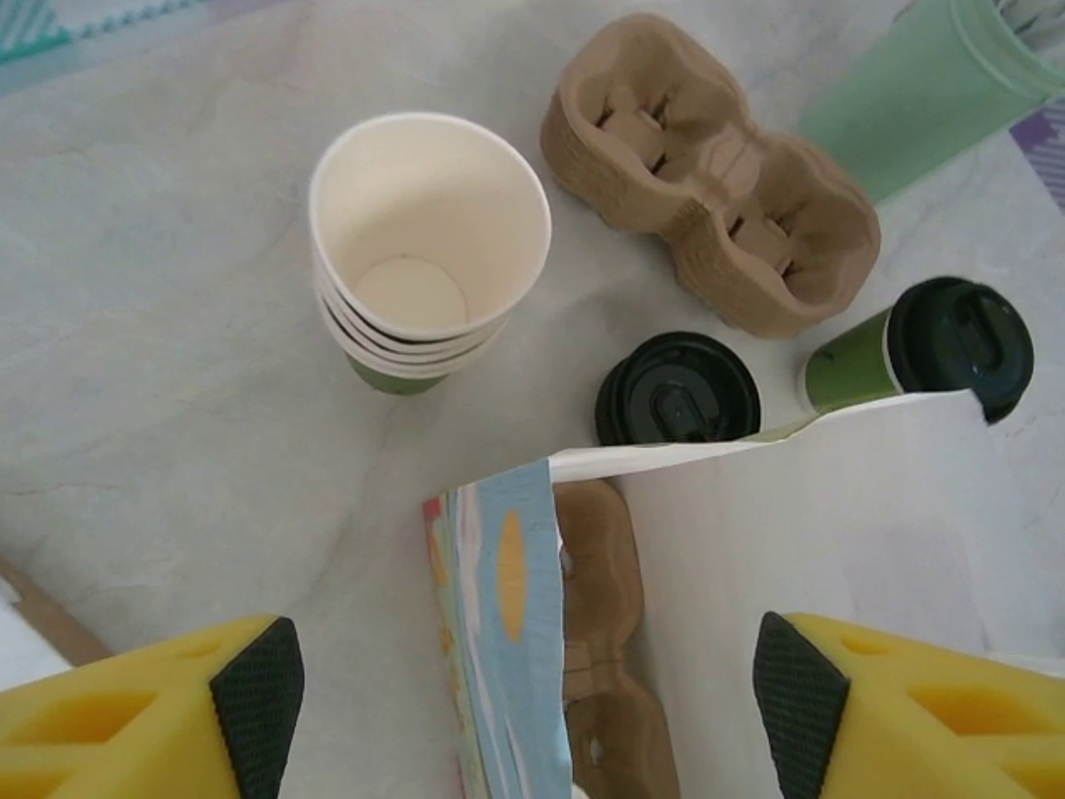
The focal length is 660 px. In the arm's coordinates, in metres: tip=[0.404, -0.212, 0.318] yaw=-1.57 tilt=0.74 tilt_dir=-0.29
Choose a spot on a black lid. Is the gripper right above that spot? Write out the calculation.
Black lid: at (956, 333)
Going straight down, the gripper lands at: (393, 586)
Error right in the picture ~ 0.289 m
Error up in the picture ~ 0.133 m
Picture right, in the arm's axes = (cos(yaw), sin(yaw)) = (cos(-1.57), sin(-1.57)) = (0.001, -1.000)
Picture up, in the arm's axes = (-sin(yaw), cos(yaw)) = (1.000, 0.001)
Move = error right * picture right + error up * picture up = 0.289 * (0.001, -1.000) + 0.133 * (1.000, 0.001) = (0.133, -0.289) m
Target = tip + move = (0.404, -0.212) + (0.133, -0.289) = (0.537, -0.501) m
Distance to move = sqrt(0.133**2 + (-0.289)**2) = 0.318 m
Lined up (within 0.02 m)? 0.318 >= 0.02, so no
